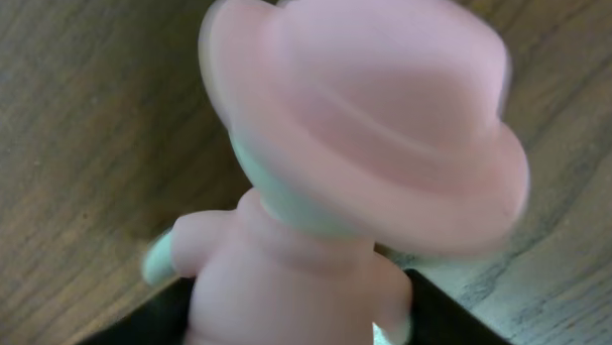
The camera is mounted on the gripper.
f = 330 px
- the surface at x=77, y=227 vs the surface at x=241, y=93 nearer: The surface at x=241, y=93.
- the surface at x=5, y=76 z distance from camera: 102 mm.
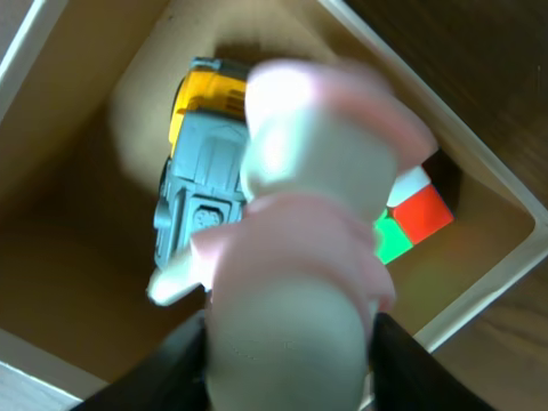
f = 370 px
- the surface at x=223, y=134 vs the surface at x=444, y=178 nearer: The surface at x=223, y=134.
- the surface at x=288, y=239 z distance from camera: 90 mm.
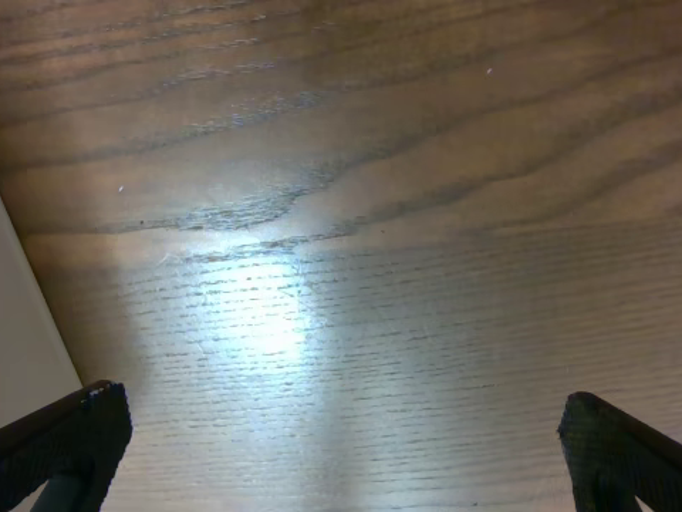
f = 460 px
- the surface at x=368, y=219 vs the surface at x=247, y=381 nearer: The surface at x=368, y=219.
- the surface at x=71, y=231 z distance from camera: 185 mm.
